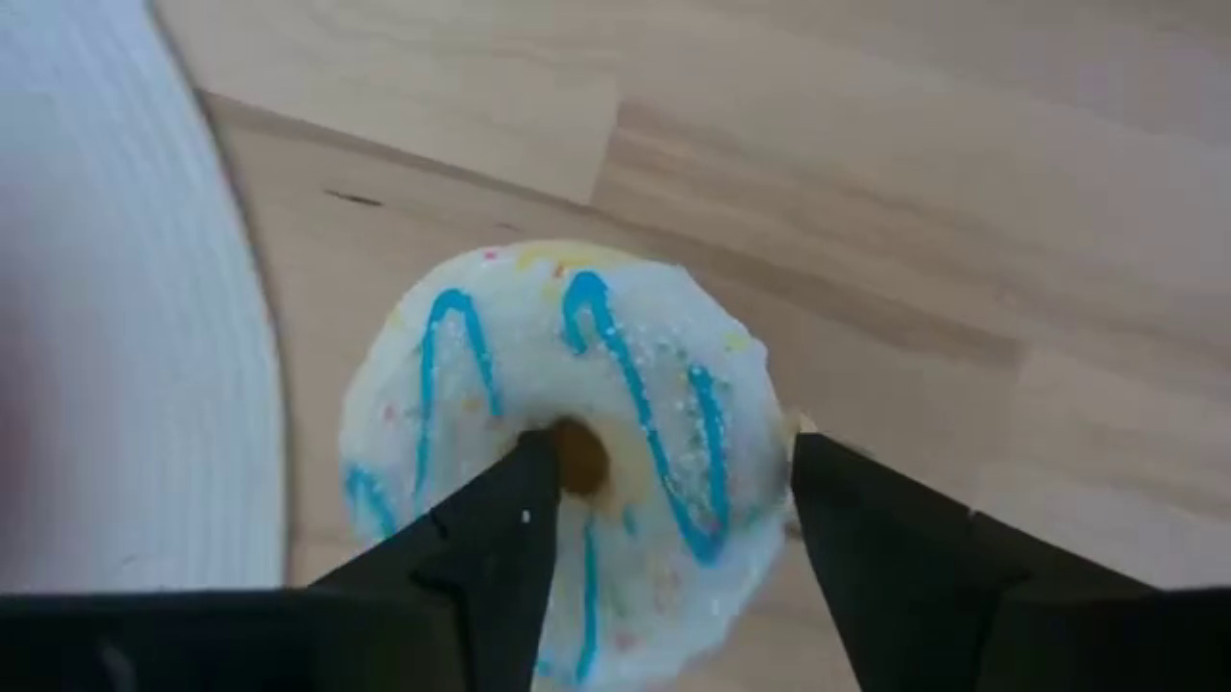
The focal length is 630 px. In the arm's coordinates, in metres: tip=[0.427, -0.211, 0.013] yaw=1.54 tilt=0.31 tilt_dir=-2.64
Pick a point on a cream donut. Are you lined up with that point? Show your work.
Cream donut: at (568, 433)
Going straight down, the gripper lands at: (677, 455)
Offset right in the picture ~ -0.017 m
Offset up in the picture ~ 0.005 m
Picture right, in the arm's axes = (cos(yaw), sin(yaw)) = (cos(1.54), sin(1.54)) = (0.031, 1.000)
Picture up, in the arm's axes = (-sin(yaw), cos(yaw)) = (-1.000, 0.031)
Move = offset right * picture right + offset up * picture up = -0.017 * (0.031, 1.000) + 0.005 * (-1.000, 0.031) = (-0.006, -0.017) m
Target = tip + move = (0.427, -0.211) + (-0.006, -0.017) = (0.421, -0.228) m
Distance to move = sqrt((-0.006)**2 + (-0.017)**2) = 0.018 m
Lined up (within 0.02 m)? 0.018 < 0.02, so yes
